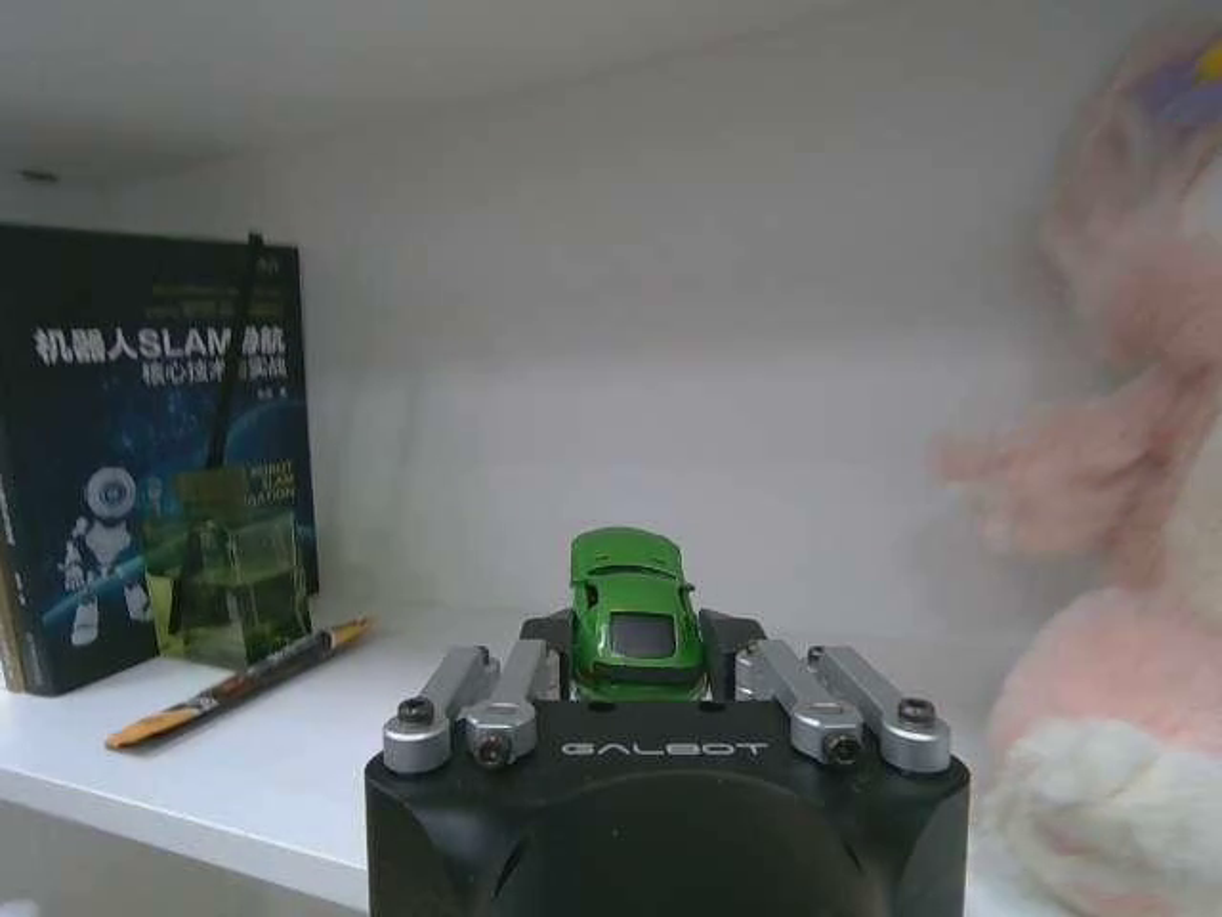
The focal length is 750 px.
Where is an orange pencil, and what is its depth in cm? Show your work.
Position in the image: (239, 679)
Opposite edges: (112, 750), (366, 623)
Size in the image = √((366 - 112)² + (750 - 623)²) = 284 px
Real size ≈ 14.4 cm
Distance from the camera = focal length · real size / size in the image = 750 · 14.4 / 284 = 38.0 cm
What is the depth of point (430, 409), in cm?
49.8
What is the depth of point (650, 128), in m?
0.405
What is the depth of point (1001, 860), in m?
0.224
